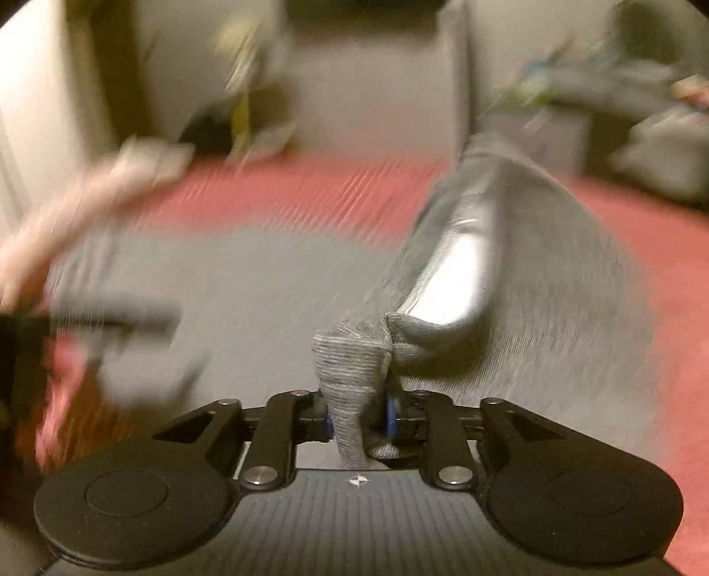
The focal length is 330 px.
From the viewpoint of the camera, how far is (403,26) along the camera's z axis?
1.263m

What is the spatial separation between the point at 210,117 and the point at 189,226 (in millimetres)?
1725

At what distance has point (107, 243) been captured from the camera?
422mm

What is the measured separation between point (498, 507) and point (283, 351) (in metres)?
0.195

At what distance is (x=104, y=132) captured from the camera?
5.909 feet

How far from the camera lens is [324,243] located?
1.081ft

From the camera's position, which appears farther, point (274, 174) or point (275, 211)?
point (274, 174)

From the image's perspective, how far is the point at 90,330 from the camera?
0.147 meters

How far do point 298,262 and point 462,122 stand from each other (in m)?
1.368

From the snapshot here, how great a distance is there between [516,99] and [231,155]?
1511 millimetres

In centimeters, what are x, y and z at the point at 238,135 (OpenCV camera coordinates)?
(-71.4, -97.9, 165.3)

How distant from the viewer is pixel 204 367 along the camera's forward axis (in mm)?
222

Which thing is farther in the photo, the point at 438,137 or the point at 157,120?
the point at 157,120

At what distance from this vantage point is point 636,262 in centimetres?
26.8

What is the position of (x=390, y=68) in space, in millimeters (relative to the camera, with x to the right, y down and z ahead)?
(158, -1268, 1452)

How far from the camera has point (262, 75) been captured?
161.0 cm

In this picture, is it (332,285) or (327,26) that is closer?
(332,285)

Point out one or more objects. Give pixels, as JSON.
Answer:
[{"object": "grey pants", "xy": [349, 367]}]
